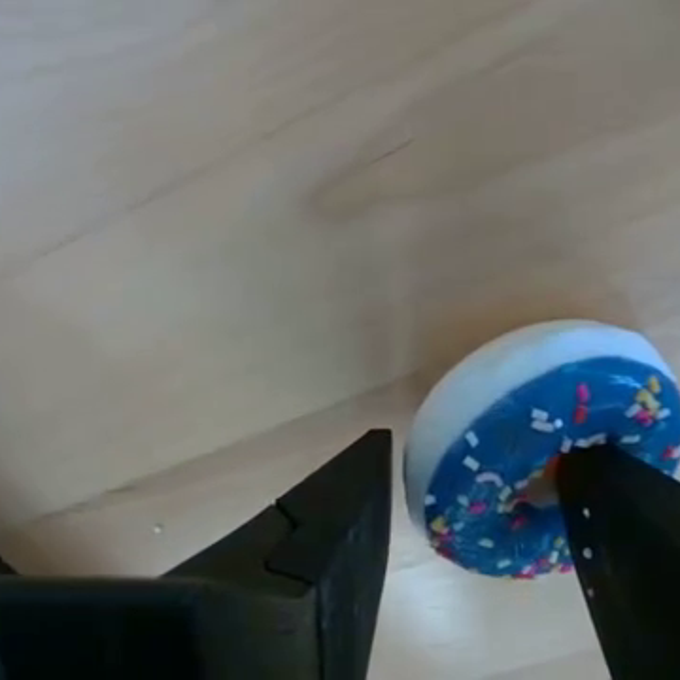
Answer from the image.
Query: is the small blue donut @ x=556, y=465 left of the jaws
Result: No
